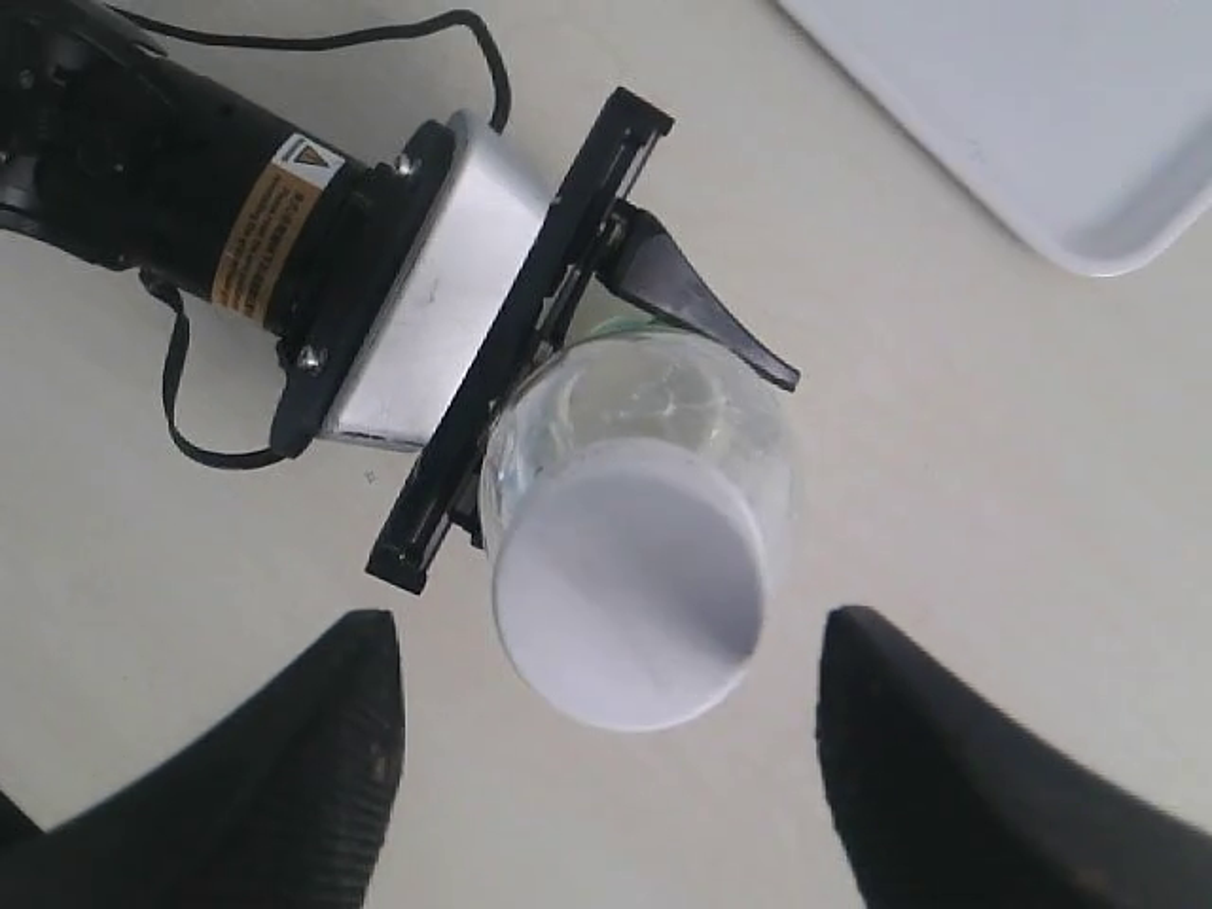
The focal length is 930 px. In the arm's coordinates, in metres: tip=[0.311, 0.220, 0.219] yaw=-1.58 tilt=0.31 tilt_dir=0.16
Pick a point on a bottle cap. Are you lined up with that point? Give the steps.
Bottle cap: pixel (633, 591)
Going straight down, the gripper lands at: (618, 638)
Gap right in the picture: about 0.002 m
Gap up in the picture: about 0.007 m
Picture right, in the arm's axes = (cos(yaw), sin(yaw)) = (cos(-1.58), sin(-1.58)) = (-0.009, -1.000)
Picture up, in the arm's axes = (-sin(yaw), cos(yaw)) = (1.000, -0.009)
Move = gap right * picture right + gap up * picture up = 0.002 * (-0.009, -1.000) + 0.007 * (1.000, -0.009) = (0.007, -0.002) m
Target = tip + move = (0.311, 0.220) + (0.007, -0.002) = (0.318, 0.218) m
Length of the move = sqrt(0.007^2 + (-0.002)^2) = 0.007 m
Lined up (within 0.02 m)? 0.007 < 0.02, so yes
